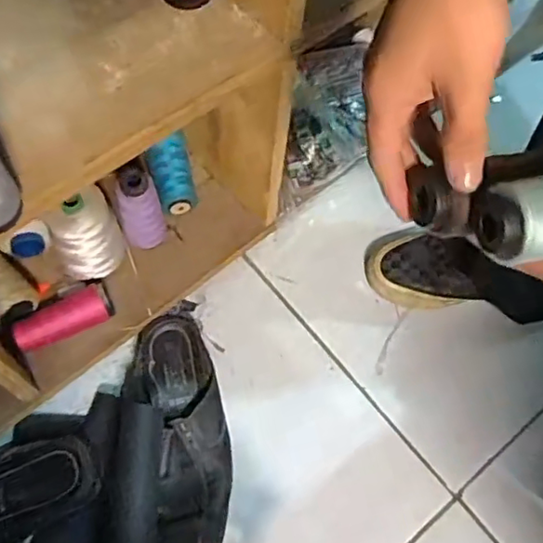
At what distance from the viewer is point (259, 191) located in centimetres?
68.8

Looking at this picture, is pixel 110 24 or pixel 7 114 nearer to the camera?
pixel 7 114

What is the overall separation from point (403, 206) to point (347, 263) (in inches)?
18.71

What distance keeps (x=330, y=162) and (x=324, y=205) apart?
0.098 meters

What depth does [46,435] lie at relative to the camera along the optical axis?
64.3 centimetres

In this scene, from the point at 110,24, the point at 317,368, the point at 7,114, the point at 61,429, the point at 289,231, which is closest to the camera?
the point at 7,114

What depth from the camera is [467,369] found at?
759 millimetres

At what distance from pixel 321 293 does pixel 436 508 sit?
0.929 feet

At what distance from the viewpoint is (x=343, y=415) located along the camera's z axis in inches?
27.73

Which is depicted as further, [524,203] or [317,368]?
[317,368]

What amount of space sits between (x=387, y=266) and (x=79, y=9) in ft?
1.521

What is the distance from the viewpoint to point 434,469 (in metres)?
0.678

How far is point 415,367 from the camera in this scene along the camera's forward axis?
74.2cm

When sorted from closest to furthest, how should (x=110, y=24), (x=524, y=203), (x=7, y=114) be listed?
(x=524, y=203)
(x=7, y=114)
(x=110, y=24)

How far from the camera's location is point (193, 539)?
23.41 inches

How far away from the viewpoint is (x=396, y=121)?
0.296 meters

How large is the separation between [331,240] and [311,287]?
87 mm

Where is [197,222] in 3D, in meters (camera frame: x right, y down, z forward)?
(-0.095, -0.063, 0.741)

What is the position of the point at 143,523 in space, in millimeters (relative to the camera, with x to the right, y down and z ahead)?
(-131, 258, 594)

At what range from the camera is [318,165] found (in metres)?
0.737

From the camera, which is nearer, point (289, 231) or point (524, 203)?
point (524, 203)

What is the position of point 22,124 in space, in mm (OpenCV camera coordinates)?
(-179, -106, 409)

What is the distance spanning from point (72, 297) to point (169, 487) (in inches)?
9.37
